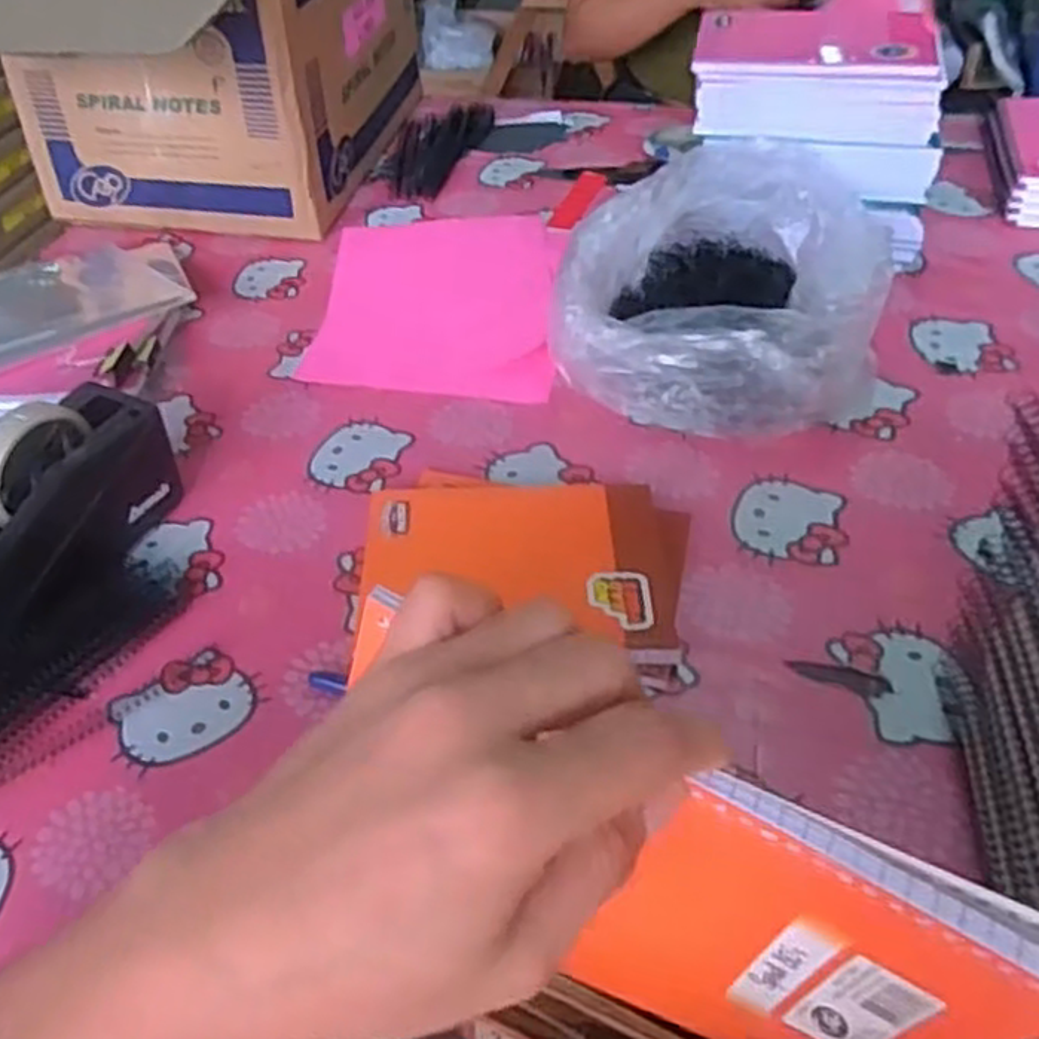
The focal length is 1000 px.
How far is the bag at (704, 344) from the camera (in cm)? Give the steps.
Opposite edges: (554, 288), (890, 288)
Real size ≈ 28.0 cm
Size in pixels = 890 - 554 = 336 px
Depth = focal length * real size / size in pixels = 1000 * 28.0 / 336 = 83.3 cm
